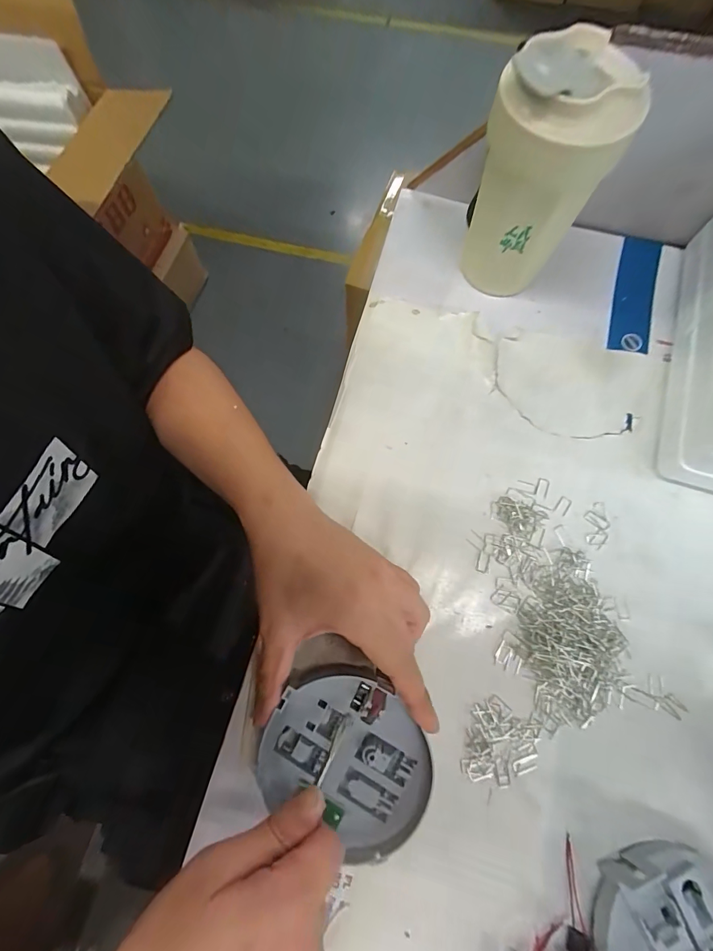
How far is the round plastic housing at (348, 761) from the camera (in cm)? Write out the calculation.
Edges: (346, 664), (346, 865)
True size: about 12.3 cm
Apparent size = 865 - 664 = 201 px
Focal length: about 410 px
Distance = focal length * true size / apparent size = 410 * 12.3 / 201 = 25.1 cm
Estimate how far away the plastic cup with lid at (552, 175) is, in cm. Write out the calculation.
Edges: (616, 46), (463, 276)
True size: about 20.6 cm
Apparent size = sqrt((616 - 463)^2 + (276 - 46)^2) = 276 px
Distance = focal length * true size / apparent size = 410 * 20.6 / 276 = 30.6 cm
